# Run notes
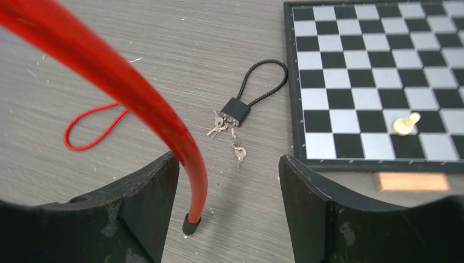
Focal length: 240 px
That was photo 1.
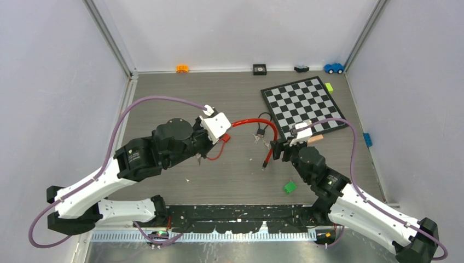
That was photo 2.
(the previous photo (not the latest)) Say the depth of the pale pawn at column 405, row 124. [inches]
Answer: The camera is 11.6 in from the pale pawn at column 405, row 124.
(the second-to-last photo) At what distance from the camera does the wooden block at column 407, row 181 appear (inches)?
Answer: The camera is 11.1 in from the wooden block at column 407, row 181.
